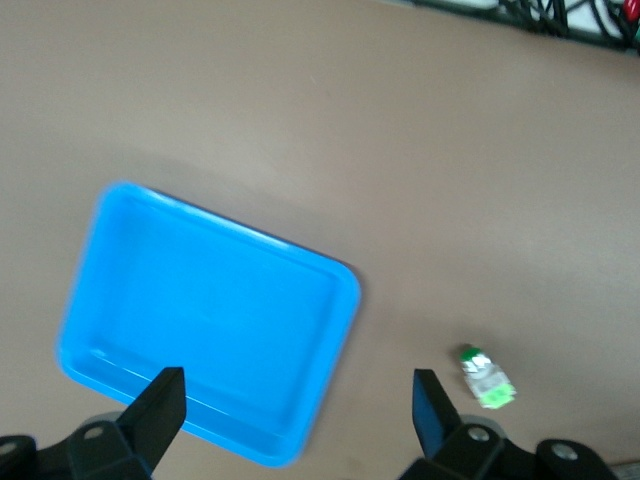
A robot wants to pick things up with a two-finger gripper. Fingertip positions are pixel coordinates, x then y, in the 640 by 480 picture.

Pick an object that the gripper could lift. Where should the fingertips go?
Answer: [[459, 386], [504, 360]]

